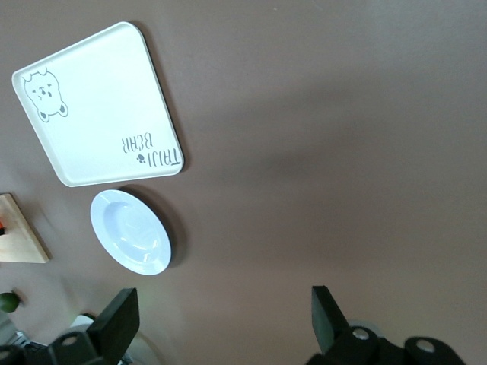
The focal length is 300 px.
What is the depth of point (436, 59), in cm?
33.5
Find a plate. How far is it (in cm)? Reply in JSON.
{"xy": [130, 232], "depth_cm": 67.7}
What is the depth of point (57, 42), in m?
0.55
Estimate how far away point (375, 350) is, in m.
0.10
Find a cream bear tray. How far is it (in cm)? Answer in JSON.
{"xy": [92, 106], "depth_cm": 57.5}
